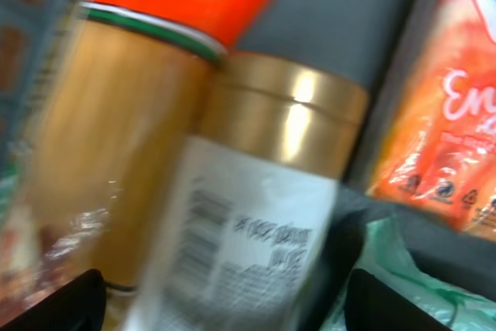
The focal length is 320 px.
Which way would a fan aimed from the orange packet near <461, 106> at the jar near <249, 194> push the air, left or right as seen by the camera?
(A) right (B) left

B

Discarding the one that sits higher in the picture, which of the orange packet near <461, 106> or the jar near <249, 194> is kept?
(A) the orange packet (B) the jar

B

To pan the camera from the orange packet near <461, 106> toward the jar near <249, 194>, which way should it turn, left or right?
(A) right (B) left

B

